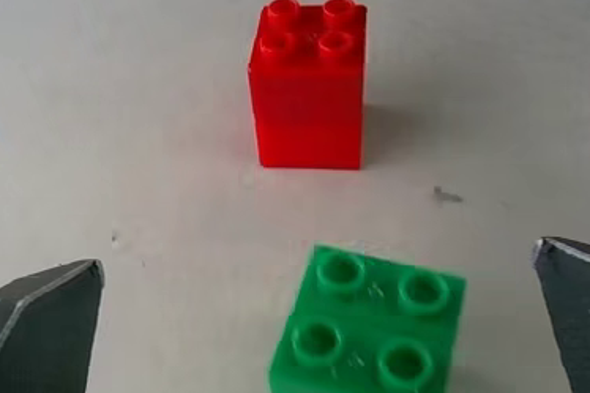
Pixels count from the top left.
Q: Longest visible extent of the red cube at x=311, y=82?
(A) 1.0 inches
(B) 1.8 inches
(C) 0.5 inches
A: (B)
Q: Check whether the red cube at x=311, y=82 measures more than 0.6 inches from side to side.
(A) No
(B) Yes
A: (B)
Q: What depth would a depth sensor at the camera report for the red cube at x=311, y=82?
(A) 3.6 inches
(B) 2.0 inches
(C) 6.5 inches
A: (C)
Q: Range to the green cube at x=366, y=363?
(A) 2.4 inches
(B) 4.5 inches
A: (B)
